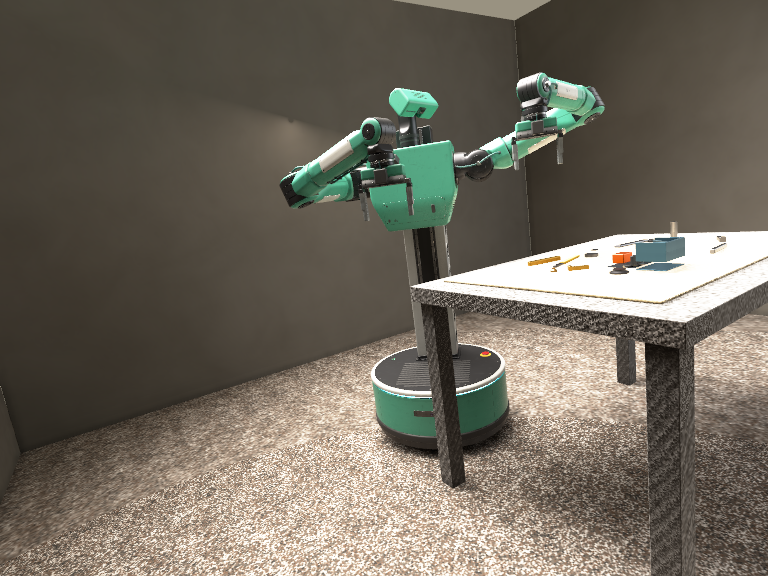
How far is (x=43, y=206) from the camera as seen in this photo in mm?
2158

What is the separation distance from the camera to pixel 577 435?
67.06 inches

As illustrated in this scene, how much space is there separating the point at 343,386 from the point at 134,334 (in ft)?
3.891

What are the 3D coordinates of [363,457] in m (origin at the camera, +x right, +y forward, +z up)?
(-0.082, 1.747, -0.676)

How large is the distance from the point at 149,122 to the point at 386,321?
1.963 metres

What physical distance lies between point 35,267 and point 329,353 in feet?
5.611

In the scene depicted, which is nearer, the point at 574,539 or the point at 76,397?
the point at 574,539

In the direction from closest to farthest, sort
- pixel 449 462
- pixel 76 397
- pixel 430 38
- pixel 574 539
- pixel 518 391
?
pixel 574 539
pixel 449 462
pixel 518 391
pixel 76 397
pixel 430 38

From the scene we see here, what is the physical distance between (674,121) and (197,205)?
3111 millimetres

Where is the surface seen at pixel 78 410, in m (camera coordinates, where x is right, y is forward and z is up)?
(-1.604, 2.303, -0.643)

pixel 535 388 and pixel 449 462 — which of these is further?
pixel 535 388

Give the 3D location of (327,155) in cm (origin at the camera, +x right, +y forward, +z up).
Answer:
(-15.5, 120.4, 36.4)

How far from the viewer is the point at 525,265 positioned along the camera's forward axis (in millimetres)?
1480

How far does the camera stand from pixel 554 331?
2.964 m

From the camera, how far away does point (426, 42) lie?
3304 mm

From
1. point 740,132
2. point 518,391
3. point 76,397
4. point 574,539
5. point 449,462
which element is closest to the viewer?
point 574,539

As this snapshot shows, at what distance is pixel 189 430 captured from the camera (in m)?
2.195

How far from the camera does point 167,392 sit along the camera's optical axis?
252.8 cm

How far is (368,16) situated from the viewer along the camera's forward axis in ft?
9.932

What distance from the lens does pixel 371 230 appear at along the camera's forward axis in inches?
125.00

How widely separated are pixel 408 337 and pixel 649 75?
8.075 ft

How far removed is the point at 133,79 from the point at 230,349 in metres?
1.576
